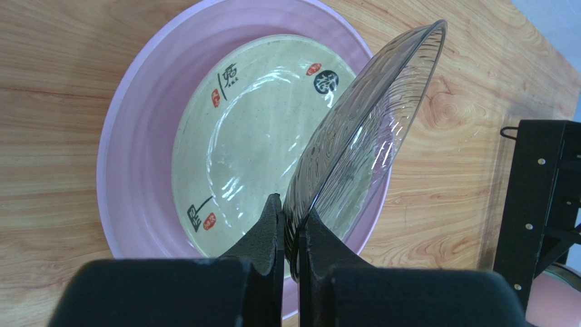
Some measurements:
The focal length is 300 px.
Question: For this image, is the camera closer to the spot at pixel <92, 121> or not, when compared with the spot at pixel <495, 47>?
A) Yes
B) No
Answer: A

Question: For this image, is the camera closer to the spot at pixel <18, 60> or not, when compared with the spot at pixel <539, 299>?
A) No
B) Yes
Answer: B

Question: For this image, is the camera closer to the spot at pixel <527, 203> or not, when compared with the spot at pixel <228, 54>?
A) Yes
B) No
Answer: B

Question: How far away does the spot at pixel <145, 190> sit from the point where this was shot?
A) 10.7 inches
B) 2.7 inches
C) 5.4 inches
D) 21.2 inches
Answer: C

